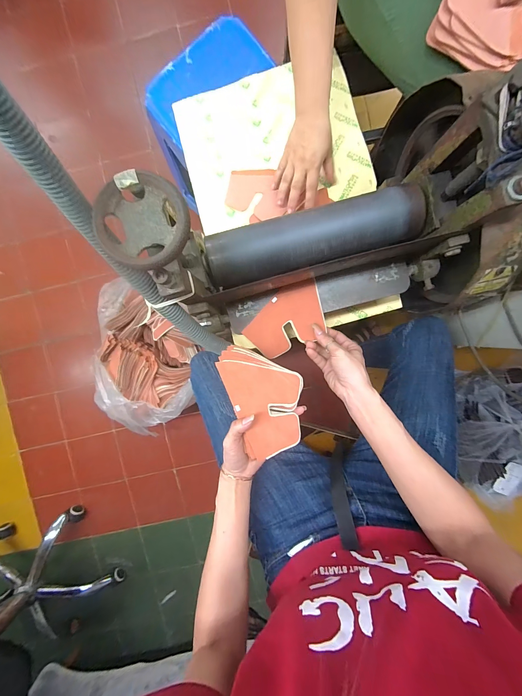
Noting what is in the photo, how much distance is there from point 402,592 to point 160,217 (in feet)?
1.252

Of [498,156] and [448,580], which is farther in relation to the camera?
[498,156]

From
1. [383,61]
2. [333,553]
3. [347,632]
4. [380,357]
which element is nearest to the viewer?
[347,632]

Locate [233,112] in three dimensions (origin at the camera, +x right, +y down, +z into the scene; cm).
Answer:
(-5.4, -46.8, 54.8)

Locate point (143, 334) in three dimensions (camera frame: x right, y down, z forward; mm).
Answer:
(-376, -44, 884)

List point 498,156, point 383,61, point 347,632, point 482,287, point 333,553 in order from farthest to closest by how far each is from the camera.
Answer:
point 383,61
point 482,287
point 333,553
point 498,156
point 347,632

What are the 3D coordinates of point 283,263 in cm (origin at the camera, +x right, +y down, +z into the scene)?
(3.2, -12.0, 39.1)

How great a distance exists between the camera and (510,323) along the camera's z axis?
0.559 m

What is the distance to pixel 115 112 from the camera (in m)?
1.001

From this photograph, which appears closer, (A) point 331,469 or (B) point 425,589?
(B) point 425,589

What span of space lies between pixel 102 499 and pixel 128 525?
17.0 centimetres

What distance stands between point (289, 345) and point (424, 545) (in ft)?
1.059

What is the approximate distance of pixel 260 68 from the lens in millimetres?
549

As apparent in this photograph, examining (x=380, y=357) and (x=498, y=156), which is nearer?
(x=498, y=156)

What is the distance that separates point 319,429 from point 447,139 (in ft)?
1.580

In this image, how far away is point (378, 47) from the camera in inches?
18.77

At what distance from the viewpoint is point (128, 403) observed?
2.692ft

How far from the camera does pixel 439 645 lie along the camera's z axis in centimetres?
18.3

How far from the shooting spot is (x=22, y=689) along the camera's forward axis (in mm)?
863

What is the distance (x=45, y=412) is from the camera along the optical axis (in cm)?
112.3

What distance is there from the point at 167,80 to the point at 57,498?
1416 mm

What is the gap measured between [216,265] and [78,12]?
1311 mm

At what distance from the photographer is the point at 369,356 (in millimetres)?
764
